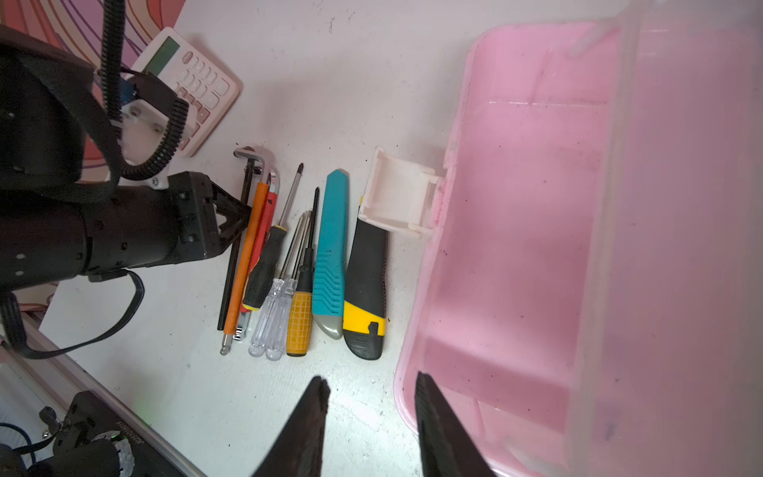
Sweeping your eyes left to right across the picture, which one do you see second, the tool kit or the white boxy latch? the tool kit
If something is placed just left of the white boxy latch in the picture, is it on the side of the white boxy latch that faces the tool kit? no
